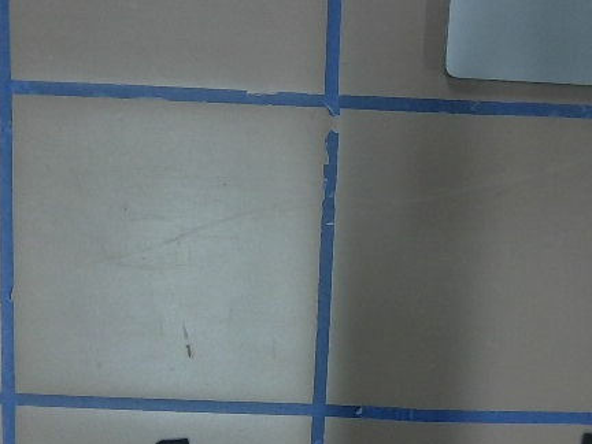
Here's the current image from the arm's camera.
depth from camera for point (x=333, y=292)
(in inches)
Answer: approx. 19.2 in
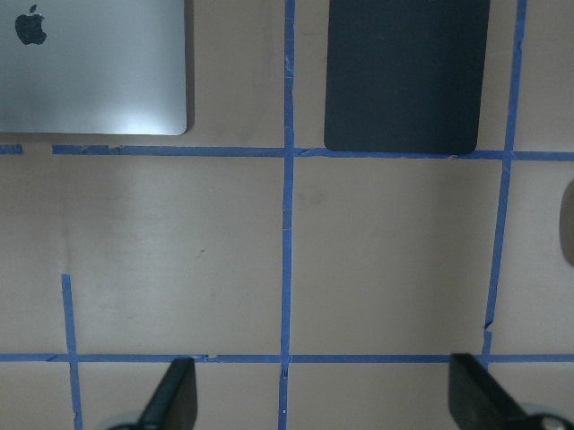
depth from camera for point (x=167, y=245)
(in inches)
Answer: approx. 18.2 in
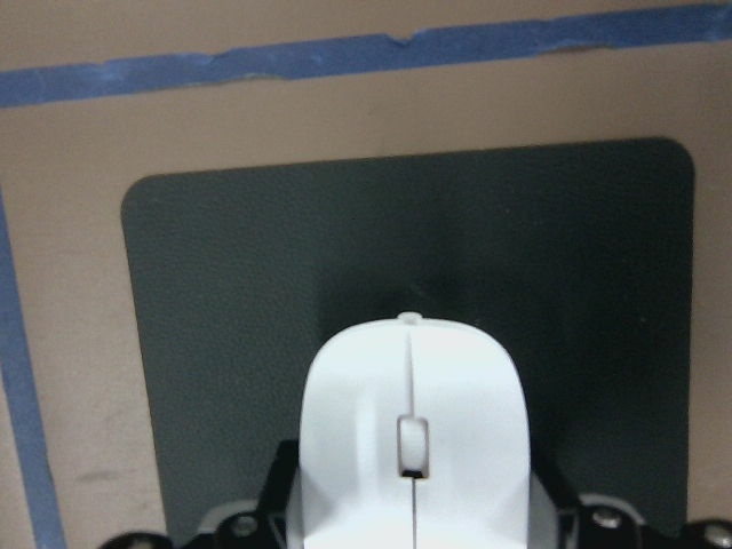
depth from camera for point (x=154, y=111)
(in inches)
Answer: approx. 6.0 in
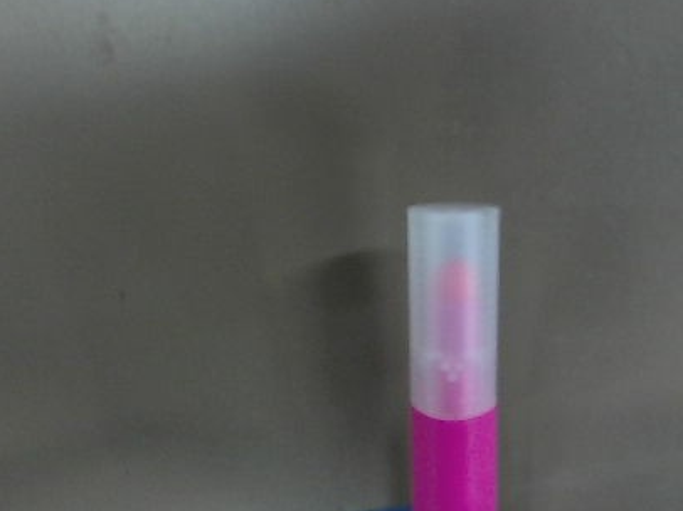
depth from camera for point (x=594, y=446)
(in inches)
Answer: approx. 6.3 in
